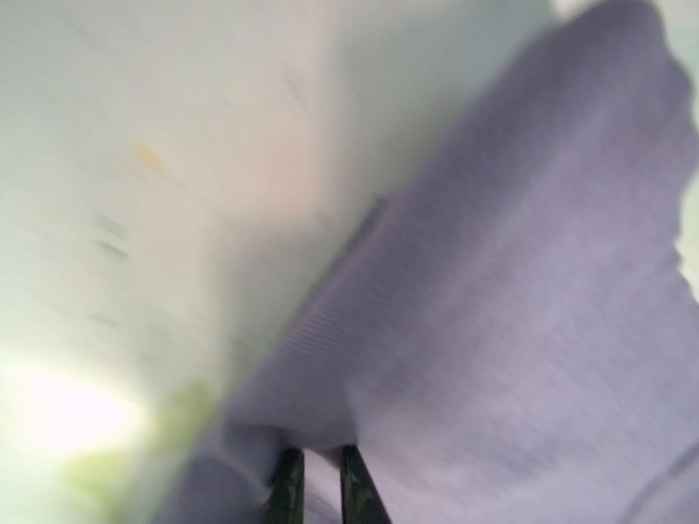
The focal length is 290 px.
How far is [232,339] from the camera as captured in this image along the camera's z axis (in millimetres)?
92

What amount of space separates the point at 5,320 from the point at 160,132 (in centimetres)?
6.3

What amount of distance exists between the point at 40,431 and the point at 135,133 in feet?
0.286

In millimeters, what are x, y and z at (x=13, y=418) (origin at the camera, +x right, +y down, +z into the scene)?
(-98, 42, 74)

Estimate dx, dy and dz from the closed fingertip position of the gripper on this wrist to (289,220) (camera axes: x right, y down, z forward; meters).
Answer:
(-0.009, -0.069, 0.001)

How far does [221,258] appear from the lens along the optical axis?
0.086m

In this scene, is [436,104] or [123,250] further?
[436,104]

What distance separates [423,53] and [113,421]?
0.144 meters

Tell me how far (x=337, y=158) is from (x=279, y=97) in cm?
2.2

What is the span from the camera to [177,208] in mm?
80

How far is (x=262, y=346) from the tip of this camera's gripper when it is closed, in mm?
36

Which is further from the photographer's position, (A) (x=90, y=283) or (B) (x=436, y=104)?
(B) (x=436, y=104)

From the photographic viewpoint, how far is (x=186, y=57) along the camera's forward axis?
0.243ft

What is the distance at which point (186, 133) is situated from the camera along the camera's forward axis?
0.077 metres

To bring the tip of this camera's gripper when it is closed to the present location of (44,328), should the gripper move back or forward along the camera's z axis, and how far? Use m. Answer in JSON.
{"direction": "back", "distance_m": 0.017}

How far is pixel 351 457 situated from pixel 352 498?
15mm

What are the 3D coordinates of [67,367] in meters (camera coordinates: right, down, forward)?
(-0.083, 0.028, 0.076)

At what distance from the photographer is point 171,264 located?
8.2cm

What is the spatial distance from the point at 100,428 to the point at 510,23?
0.175m

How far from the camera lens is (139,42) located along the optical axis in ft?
0.230

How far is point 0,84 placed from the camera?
0.062 m

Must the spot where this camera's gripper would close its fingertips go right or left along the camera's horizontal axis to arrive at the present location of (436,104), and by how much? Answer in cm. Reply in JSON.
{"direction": "right", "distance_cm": 3.7}

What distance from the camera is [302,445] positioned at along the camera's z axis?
0.104 meters

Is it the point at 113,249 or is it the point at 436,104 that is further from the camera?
the point at 436,104

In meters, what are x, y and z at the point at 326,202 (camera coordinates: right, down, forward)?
(-0.008, -0.017, 0.094)
